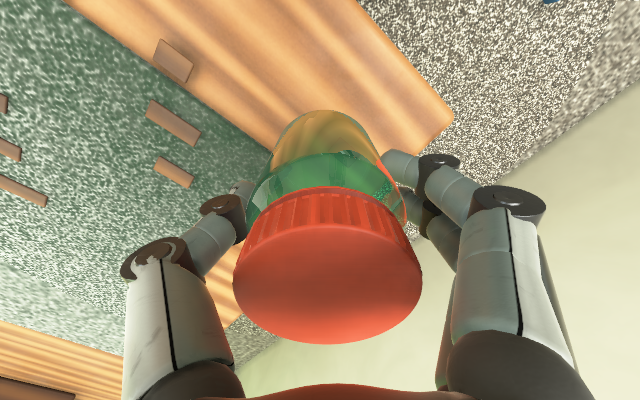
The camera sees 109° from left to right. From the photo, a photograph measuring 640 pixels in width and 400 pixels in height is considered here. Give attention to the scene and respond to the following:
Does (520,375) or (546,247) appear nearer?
(520,375)

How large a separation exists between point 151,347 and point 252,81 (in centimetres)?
22.0

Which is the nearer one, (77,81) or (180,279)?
(180,279)

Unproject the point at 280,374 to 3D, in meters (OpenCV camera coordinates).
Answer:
(-0.267, 1.178, 1.553)

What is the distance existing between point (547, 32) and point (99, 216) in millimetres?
1290

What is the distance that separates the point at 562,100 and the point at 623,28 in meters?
0.236

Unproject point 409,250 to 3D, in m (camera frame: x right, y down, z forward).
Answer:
(0.029, 0.016, 0.074)

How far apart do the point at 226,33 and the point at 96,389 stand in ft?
2.942

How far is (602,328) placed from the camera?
596 mm

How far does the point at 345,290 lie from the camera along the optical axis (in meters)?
0.081

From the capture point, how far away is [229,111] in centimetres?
23.0

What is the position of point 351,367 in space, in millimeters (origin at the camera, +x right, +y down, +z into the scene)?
(156, 828, 1137)

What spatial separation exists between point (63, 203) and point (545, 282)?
1.410ft

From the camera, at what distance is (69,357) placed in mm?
504

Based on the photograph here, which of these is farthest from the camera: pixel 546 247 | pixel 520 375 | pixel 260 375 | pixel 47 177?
pixel 260 375

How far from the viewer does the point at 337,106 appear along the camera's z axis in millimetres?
227

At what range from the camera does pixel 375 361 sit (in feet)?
3.452

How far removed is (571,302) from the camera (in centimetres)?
66.6

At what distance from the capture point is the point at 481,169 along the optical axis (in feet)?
3.410

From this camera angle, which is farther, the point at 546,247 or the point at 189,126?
the point at 546,247

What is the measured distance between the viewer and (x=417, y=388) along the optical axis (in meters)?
0.856

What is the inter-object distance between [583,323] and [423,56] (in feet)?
3.059

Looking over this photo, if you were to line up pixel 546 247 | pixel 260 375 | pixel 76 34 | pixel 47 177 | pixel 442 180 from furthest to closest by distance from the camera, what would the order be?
pixel 260 375, pixel 546 247, pixel 47 177, pixel 76 34, pixel 442 180
